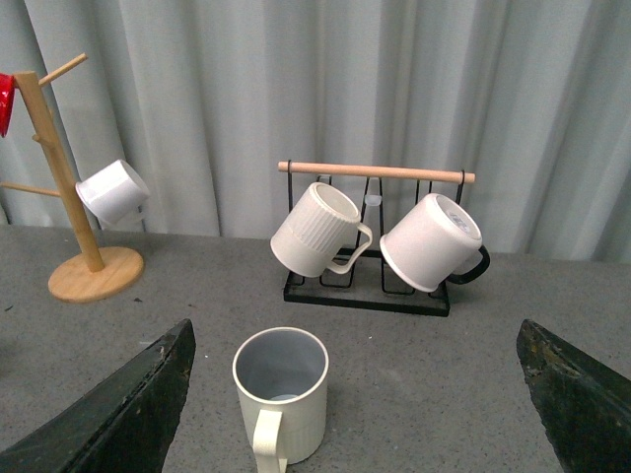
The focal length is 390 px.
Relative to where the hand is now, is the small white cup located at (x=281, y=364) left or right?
Left.
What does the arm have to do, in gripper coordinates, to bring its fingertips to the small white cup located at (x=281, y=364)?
4.3 cm left, then 23.1 cm down, then 20.0 cm forward.
